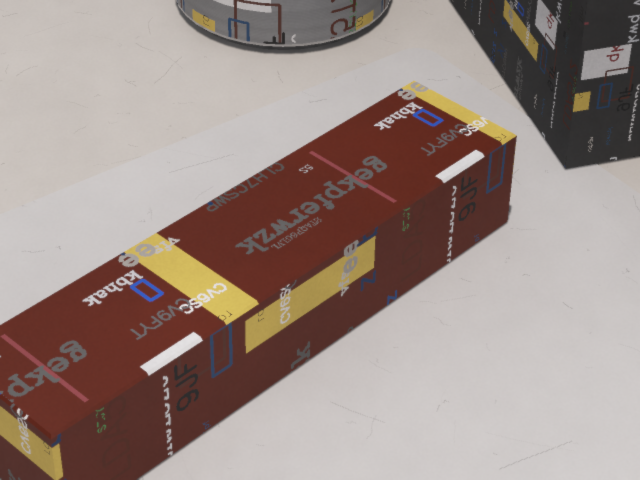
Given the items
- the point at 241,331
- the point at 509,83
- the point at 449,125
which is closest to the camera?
the point at 241,331

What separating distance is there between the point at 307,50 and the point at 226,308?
0.627ft

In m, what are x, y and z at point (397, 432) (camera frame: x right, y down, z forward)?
(0.022, 0.054, 0.468)

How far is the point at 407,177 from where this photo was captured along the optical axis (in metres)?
0.501

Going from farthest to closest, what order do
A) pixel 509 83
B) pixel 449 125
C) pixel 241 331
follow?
pixel 509 83
pixel 449 125
pixel 241 331

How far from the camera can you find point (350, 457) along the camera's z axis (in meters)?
0.461

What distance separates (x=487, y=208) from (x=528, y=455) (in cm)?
9.6

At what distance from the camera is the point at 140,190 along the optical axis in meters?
0.553

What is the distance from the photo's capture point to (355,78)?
0.607 m

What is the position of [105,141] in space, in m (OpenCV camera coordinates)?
(-0.074, -0.034, 0.575)

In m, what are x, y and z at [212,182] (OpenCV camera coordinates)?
(-0.036, -0.019, 0.557)

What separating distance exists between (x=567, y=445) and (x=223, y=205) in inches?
4.77

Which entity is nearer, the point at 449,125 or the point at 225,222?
the point at 225,222

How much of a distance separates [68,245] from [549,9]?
0.177 m

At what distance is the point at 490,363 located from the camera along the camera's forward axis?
49.1cm

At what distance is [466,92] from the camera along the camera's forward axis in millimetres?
601

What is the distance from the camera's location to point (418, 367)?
1.605 ft

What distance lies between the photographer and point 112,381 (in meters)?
0.431

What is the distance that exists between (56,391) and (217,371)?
0.049 meters

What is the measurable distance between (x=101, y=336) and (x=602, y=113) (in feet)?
0.655

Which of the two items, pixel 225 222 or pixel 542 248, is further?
pixel 542 248

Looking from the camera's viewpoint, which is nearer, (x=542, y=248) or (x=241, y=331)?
(x=241, y=331)

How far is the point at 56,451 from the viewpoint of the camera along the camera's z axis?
42.0 cm
